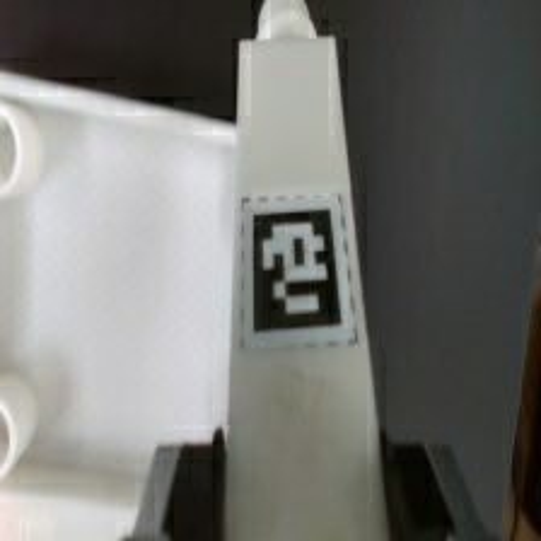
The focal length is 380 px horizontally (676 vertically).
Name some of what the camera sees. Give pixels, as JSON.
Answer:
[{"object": "leg", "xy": [295, 242]}]

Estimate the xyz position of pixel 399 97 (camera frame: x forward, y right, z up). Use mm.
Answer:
(272, 89, 67)

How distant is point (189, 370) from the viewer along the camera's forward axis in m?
0.268

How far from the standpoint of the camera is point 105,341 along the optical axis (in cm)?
26.2

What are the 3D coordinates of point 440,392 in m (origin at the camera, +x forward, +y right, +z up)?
(0.285, 0.124, -0.053)

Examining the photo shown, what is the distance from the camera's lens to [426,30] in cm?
27.1

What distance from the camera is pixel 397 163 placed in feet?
0.899

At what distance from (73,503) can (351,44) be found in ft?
0.840

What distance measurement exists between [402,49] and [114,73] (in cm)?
19.8

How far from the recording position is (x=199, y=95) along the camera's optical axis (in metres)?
0.261

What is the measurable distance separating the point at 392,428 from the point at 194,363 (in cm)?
14.8

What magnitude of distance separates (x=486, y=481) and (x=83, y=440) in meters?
0.296

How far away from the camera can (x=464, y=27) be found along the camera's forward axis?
10.75 inches

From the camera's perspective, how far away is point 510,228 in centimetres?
28.2

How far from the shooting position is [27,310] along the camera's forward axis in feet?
0.842

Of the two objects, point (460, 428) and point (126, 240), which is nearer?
point (126, 240)

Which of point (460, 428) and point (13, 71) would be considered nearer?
point (13, 71)
